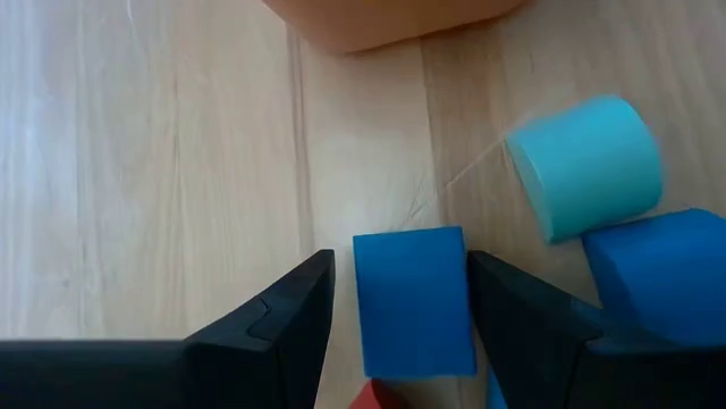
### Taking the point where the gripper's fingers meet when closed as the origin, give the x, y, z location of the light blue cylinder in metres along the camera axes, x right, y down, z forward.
(0.048, -0.030, -0.013)

